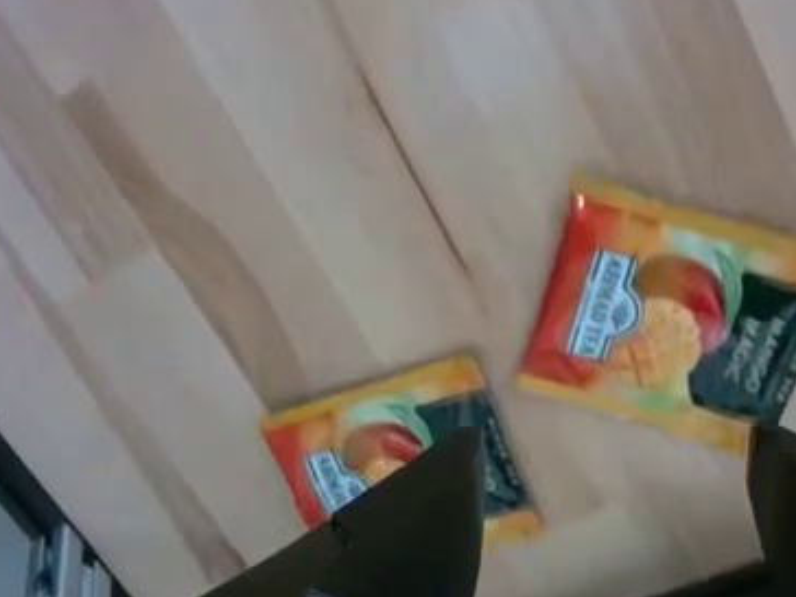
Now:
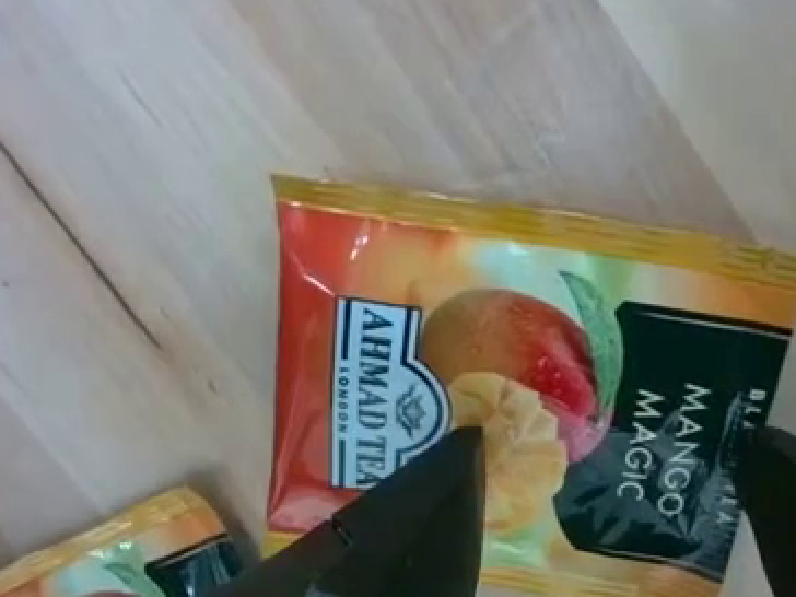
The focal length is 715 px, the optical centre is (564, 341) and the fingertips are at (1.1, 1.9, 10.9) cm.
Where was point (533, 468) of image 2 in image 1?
[680, 355]
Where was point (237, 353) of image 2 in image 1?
[520, 273]
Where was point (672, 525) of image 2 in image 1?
[751, 398]
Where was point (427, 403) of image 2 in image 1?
[630, 311]
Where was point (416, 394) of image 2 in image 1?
[626, 306]
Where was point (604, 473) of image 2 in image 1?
[719, 362]
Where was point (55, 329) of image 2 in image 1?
[396, 250]
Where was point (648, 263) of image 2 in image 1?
[762, 251]
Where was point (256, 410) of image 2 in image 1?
[523, 308]
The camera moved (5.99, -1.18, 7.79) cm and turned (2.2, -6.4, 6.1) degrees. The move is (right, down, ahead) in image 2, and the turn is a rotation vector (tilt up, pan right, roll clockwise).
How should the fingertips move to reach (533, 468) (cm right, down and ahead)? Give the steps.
Same point in image 1: (680, 355)
Lens distortion: small
Without the rotation = (680, 355) rotated by (-2.2, 6.4, -6.1) degrees = (766, 366)
Parallax in x = 766 - 533 = 233 px
Pixels from centre = 766 - 564 = 202 px
Depth = (focal length * move right - pixels from centre * move ahead) / parallax = (715 * 5.99 - 202 * 7.79) / 233 = (4282.85 - 1573.58) / 233 = 2709.27 / 233 = 11.6 cm
Right of the camera = (x - centre x) * depth / focal length = (533 - 564) * 11.6 / 715 = -0.5 cm
Down from the camera = (y - centre y) * depth / focal length = (468 - 341) * 11.6 / 715 = 2.1 cm
Offset = (right, down, depth) - fingertips = (-0.5, 2.1, 11.6) - (1.1, 1.9, 10.9) = (-1.6, 0.2, 0.7) cm
Between the fingers? maybe
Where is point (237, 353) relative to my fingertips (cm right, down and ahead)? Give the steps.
Same point in image 1: (520, 273)
Lens distortion: small
Without the rotation = (520, 273) rotated by (-2.2, 6.4, -6.1) degrees = (594, 301)
Parallax in x = 594 - 237 = 357 px
Pixels from centre = 594 - 564 = 30 px
Depth = (focal length * move right - pixels from centre * move ahead) / parallax = (715 * 5.99 - 30 * 7.79) / 357 = (4282.85 - 233.7) / 357 = 4049.15 / 357 = 11.3 cm
Right of the camera = (x - centre x) * depth / focal length = (237 - 564) * 11.3 / 715 = -5.2 cm
Down from the camera = (y - centre y) * depth / focal length = (353 - 341) * 11.3 / 715 = 0.2 cm
Offset = (right, down, depth) - fingertips = (-5.2, 0.2, 11.3) - (1.1, 1.9, 10.9) = (-6.3, -1.7, 0.4) cm
Between the fingers? no
